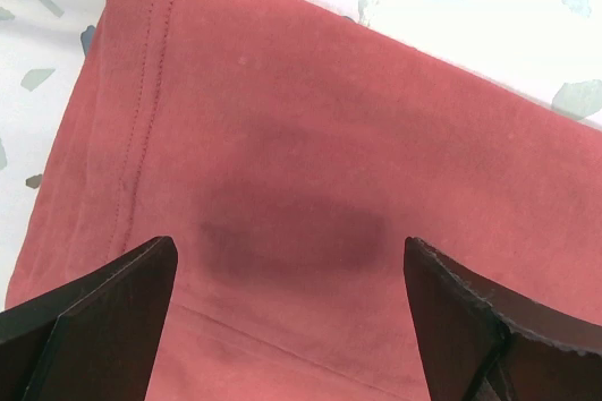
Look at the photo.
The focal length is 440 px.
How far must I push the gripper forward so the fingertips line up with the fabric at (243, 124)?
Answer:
The forward distance from the fingertips along the tool axis to the fabric at (243, 124) is 0.044 metres.
